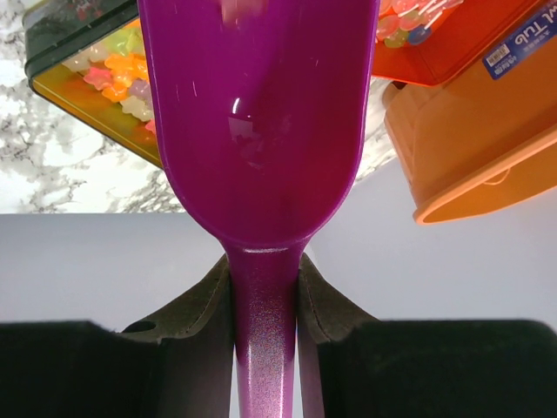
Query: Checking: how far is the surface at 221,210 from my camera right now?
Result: Roughly 10.4 cm from the viewpoint.
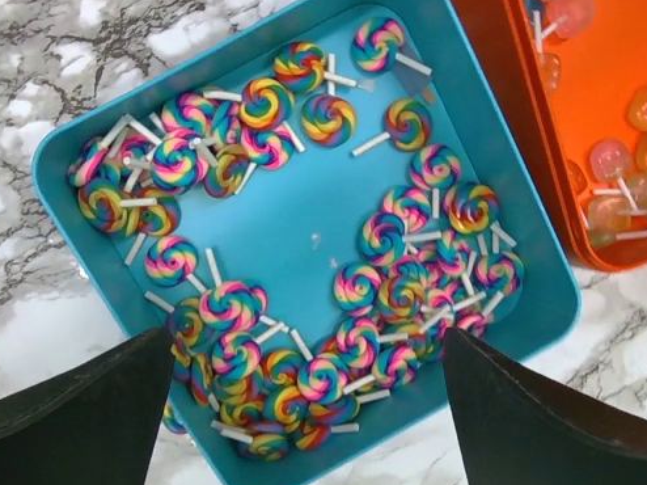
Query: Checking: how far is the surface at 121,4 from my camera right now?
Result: Roughly 25.5 cm from the viewpoint.
